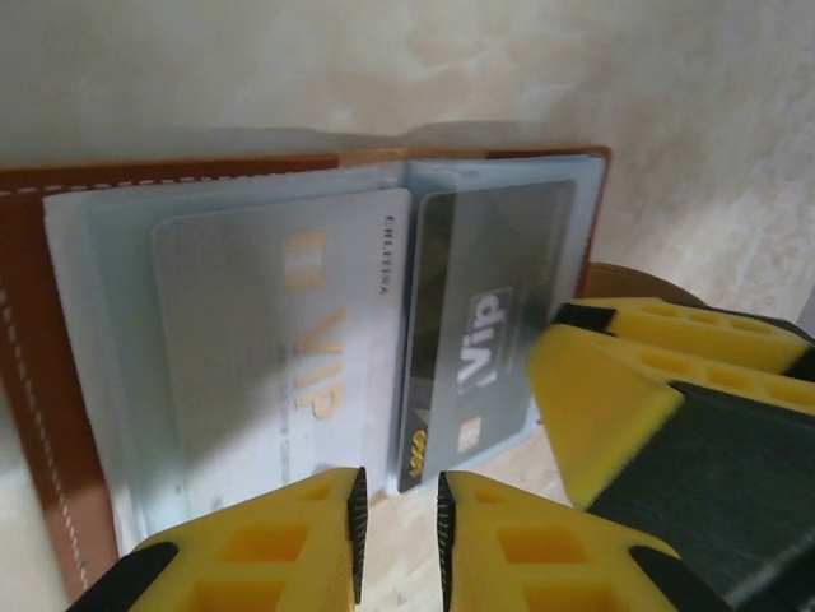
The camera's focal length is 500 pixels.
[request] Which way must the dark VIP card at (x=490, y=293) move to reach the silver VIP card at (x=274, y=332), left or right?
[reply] Left
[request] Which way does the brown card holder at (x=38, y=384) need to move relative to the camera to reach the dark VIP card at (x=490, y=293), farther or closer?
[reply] Farther
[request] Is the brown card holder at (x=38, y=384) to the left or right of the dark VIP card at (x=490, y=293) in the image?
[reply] Left
